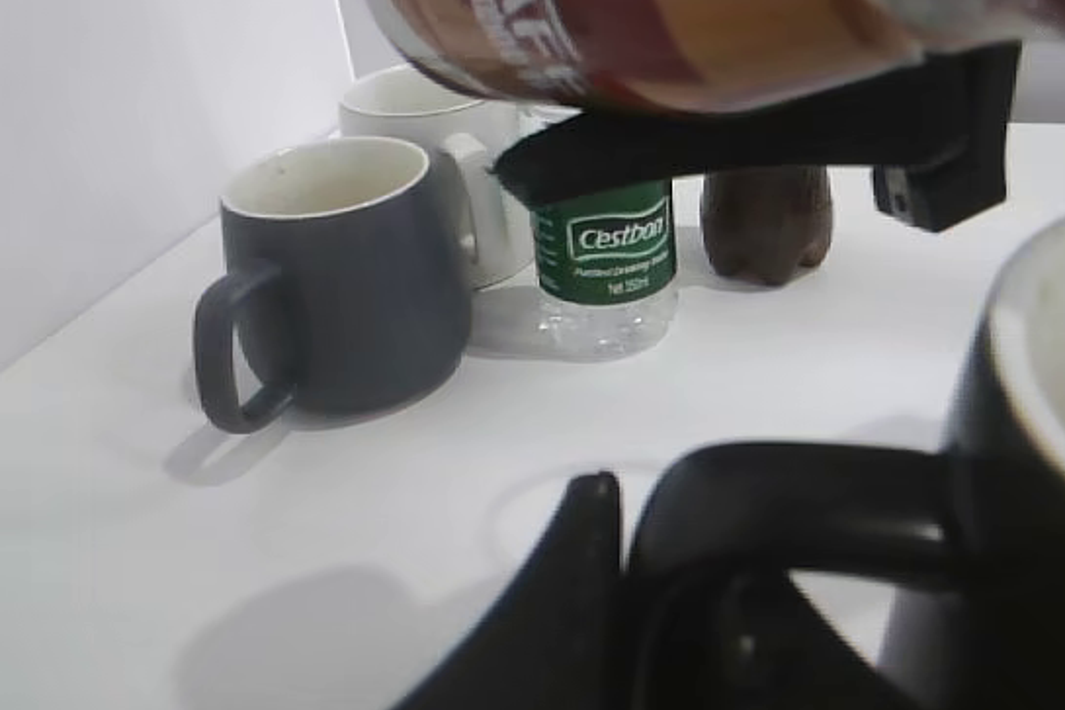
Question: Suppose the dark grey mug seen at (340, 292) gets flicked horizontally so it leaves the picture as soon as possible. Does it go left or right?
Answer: left

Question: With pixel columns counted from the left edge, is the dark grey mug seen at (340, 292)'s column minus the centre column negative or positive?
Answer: negative

